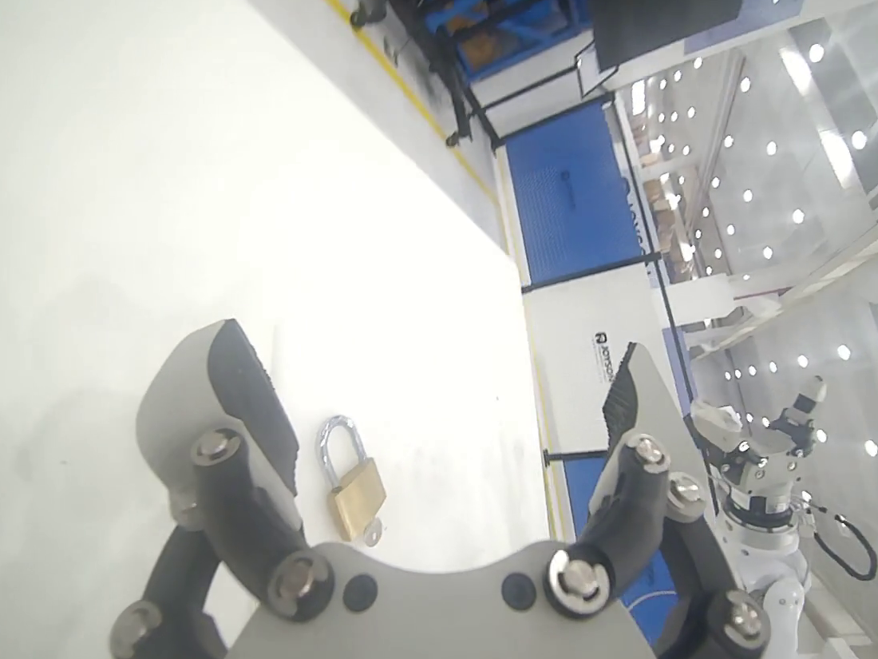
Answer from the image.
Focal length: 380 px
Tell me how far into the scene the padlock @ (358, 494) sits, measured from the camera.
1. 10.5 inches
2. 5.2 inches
1.

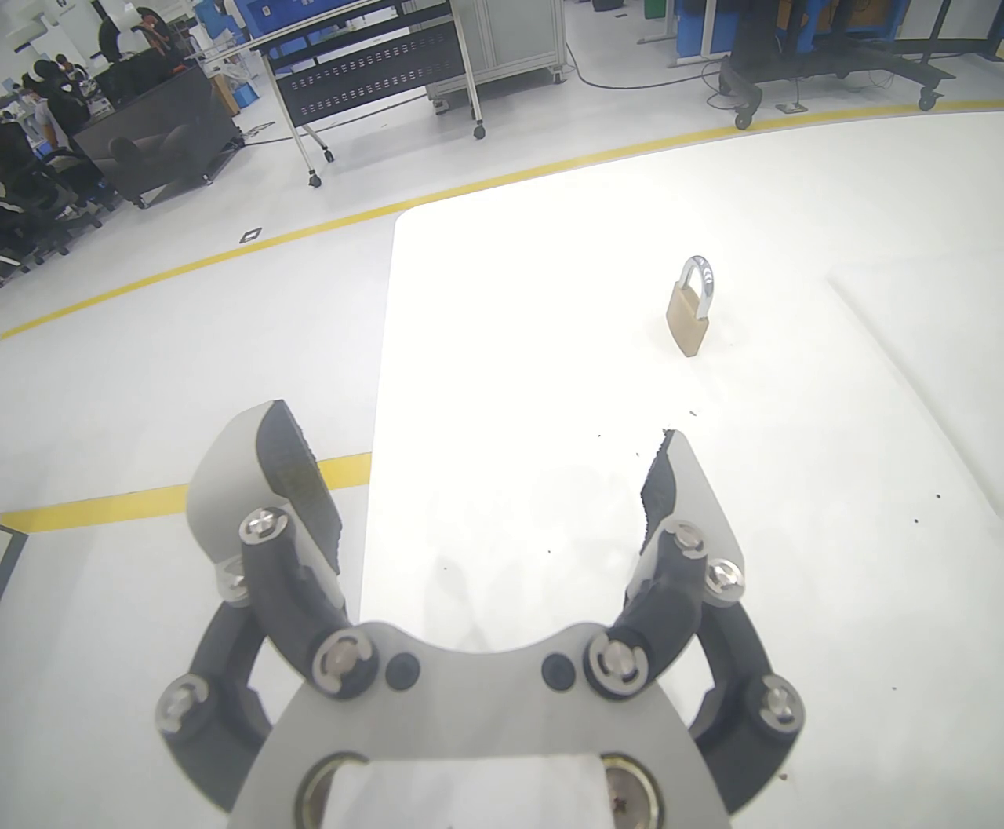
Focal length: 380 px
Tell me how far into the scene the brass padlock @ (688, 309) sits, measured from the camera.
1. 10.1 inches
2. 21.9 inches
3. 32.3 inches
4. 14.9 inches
1.

